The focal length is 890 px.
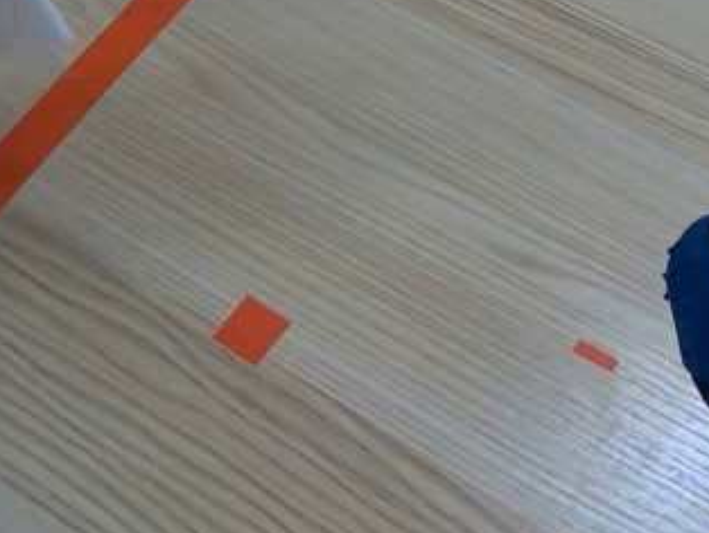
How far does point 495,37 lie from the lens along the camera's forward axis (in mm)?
358

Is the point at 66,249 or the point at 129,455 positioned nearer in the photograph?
the point at 129,455

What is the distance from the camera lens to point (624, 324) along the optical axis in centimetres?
31.3

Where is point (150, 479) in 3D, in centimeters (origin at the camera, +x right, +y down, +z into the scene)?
(-6.6, 6.9, 29.2)

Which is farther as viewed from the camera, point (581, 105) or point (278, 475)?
point (581, 105)

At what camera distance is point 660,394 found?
0.996 feet

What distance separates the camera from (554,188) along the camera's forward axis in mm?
333

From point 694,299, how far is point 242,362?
217mm

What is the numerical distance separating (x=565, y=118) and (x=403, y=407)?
0.133 metres

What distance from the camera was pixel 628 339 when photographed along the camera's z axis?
311mm

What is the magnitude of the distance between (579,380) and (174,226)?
15.4 centimetres

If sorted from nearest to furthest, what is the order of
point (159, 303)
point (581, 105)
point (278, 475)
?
point (278, 475), point (159, 303), point (581, 105)

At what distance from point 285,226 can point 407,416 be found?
82 millimetres

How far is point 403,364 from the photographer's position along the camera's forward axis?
0.307 m

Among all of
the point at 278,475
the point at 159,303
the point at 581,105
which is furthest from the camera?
the point at 581,105

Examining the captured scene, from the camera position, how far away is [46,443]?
0.971ft

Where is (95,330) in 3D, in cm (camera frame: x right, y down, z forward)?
(-8.9, 2.2, 31.0)

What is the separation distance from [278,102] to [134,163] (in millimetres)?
60

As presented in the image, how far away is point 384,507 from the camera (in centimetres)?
29.0

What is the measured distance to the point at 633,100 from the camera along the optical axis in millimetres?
347

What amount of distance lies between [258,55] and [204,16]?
0.030 meters

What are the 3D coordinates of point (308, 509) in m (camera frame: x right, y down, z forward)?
(-0.015, 0.078, 0.289)

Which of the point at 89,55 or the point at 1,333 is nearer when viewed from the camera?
the point at 1,333
